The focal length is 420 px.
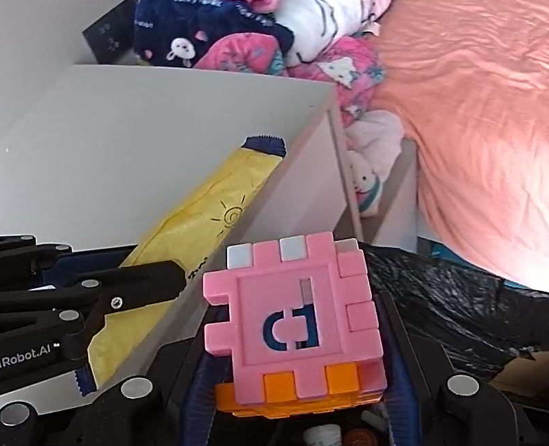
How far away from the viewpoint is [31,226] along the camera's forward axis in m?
0.396

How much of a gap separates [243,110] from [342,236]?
0.220 m

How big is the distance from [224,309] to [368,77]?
0.718 m

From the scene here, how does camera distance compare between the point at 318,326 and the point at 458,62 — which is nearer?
the point at 318,326

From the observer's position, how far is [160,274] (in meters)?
0.178

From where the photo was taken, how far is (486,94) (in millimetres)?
730

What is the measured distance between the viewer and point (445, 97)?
743mm

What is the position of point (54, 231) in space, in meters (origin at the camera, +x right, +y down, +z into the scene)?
(-0.219, 0.011, 0.379)

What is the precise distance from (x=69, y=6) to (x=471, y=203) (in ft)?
2.749

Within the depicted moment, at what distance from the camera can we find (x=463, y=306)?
346mm

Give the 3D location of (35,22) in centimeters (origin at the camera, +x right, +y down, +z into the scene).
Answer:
(-39.3, -31.6, 54.4)

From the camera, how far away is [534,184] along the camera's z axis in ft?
2.188

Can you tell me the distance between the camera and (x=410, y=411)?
72mm

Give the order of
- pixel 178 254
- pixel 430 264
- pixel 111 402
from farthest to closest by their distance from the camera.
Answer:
pixel 430 264 → pixel 178 254 → pixel 111 402

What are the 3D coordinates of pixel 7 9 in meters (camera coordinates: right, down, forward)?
(-0.421, -0.321, 0.494)

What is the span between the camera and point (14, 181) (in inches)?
18.08

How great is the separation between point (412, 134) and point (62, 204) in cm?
61.9

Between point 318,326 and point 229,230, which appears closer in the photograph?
point 318,326

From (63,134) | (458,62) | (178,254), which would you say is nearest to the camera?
(178,254)

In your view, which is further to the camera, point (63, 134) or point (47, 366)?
point (63, 134)

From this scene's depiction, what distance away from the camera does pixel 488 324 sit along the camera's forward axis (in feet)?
1.124

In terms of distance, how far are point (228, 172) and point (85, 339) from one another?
0.343 feet

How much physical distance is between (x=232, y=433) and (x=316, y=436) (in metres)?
0.098
